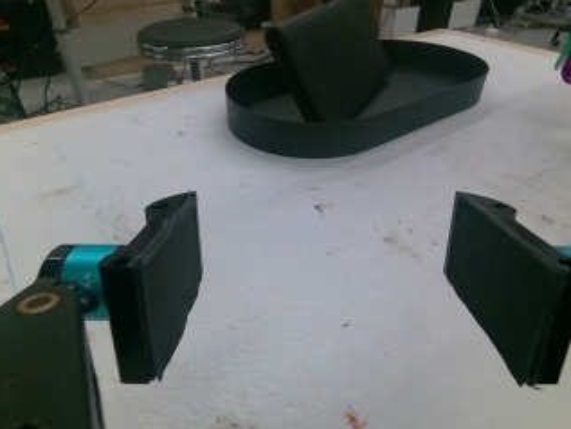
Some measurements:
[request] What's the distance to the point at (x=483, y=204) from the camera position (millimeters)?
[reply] 96 millimeters or so.
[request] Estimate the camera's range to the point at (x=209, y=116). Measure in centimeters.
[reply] Somewhere near 37.1 centimeters.
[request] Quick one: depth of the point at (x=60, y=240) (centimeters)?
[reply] Close to 23.1 centimeters.
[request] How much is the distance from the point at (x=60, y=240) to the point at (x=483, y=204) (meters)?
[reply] It's about 0.227 meters.
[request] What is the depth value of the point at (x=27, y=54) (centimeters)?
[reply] 215.0 centimeters or so.
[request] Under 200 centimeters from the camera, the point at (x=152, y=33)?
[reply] yes
